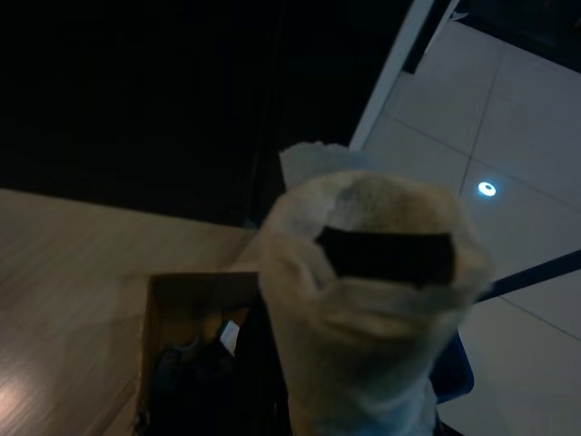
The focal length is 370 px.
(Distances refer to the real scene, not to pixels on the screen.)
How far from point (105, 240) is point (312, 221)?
84.7 cm

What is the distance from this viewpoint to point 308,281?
0.255 ft

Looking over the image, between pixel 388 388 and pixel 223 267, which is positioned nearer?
pixel 388 388

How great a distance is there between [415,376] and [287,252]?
0.043 metres

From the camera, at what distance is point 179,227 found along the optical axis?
0.877 metres

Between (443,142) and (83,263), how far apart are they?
41.90 inches

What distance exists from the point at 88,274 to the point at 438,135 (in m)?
1.064

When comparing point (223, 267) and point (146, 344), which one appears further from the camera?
point (223, 267)

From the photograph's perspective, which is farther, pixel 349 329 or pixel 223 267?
pixel 223 267

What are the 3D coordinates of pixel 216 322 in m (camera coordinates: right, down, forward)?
(-0.155, 0.210, 0.725)

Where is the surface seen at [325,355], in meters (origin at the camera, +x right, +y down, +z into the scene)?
(0.007, 0.032, 0.084)

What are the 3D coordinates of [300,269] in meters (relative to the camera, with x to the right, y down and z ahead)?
(0.001, 0.011, 0.079)

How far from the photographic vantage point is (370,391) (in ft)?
0.304

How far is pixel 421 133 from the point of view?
119.6cm

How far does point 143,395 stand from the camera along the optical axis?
0.558 m

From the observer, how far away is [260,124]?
26.47 inches

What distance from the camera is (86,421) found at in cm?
62.8

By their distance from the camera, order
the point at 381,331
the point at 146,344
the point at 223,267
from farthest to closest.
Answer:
the point at 223,267, the point at 146,344, the point at 381,331

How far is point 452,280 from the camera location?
0.077m

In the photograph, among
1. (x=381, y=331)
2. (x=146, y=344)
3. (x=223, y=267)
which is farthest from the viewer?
(x=223, y=267)

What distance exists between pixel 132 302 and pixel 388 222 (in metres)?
0.775

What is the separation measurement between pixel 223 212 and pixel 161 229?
151 millimetres

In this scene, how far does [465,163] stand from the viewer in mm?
1154
